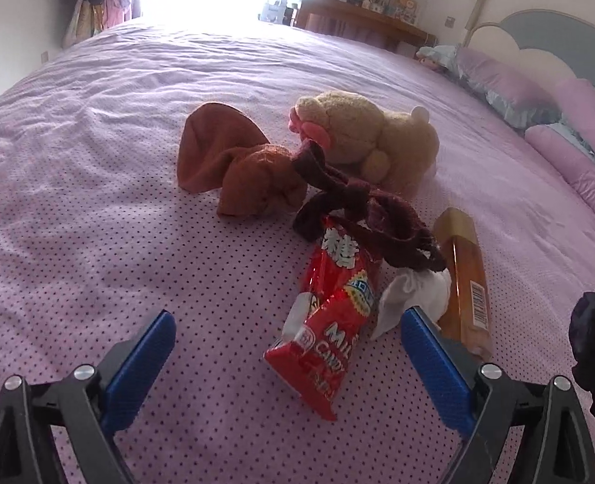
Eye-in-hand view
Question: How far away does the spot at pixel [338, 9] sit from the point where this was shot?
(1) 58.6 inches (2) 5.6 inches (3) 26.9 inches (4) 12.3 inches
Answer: 1

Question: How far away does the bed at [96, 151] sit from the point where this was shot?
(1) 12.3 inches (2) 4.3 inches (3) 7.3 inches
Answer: 3

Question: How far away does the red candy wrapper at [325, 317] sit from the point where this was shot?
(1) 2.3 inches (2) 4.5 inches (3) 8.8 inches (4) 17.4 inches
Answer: 2

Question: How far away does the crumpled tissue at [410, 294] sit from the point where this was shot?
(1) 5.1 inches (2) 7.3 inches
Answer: 1

